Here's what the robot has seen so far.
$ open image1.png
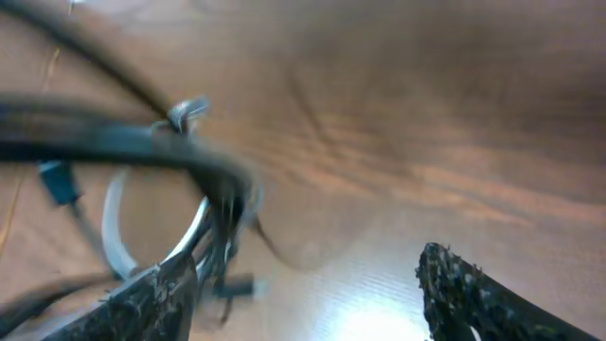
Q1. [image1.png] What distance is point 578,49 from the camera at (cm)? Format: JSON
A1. {"estimate_cm": 20.8}

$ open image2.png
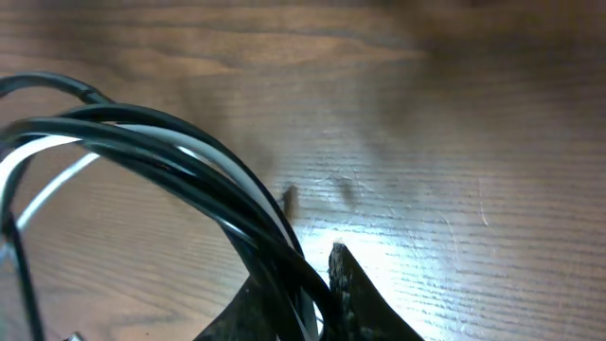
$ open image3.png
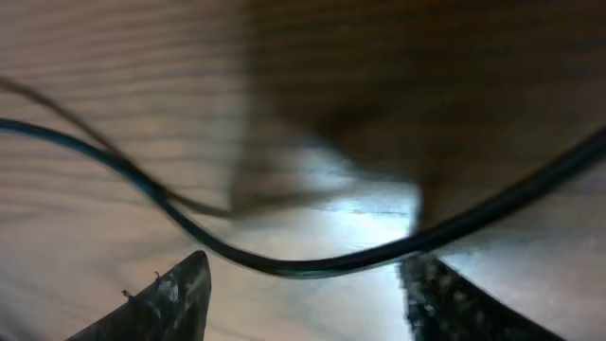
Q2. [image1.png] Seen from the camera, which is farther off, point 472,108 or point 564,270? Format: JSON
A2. {"estimate": "point 472,108"}

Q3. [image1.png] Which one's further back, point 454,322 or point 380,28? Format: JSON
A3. {"estimate": "point 380,28"}

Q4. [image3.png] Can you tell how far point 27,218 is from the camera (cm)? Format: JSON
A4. {"estimate_cm": 15.2}

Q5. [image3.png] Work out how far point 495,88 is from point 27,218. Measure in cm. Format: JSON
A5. {"estimate_cm": 20.3}

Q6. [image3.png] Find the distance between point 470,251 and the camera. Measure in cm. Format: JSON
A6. {"estimate_cm": 8.9}

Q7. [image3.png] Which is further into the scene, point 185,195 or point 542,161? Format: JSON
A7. {"estimate": "point 185,195"}

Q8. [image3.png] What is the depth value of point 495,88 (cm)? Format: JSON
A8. {"estimate_cm": 6.7}

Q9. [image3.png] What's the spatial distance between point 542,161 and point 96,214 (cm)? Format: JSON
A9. {"estimate_cm": 16.0}

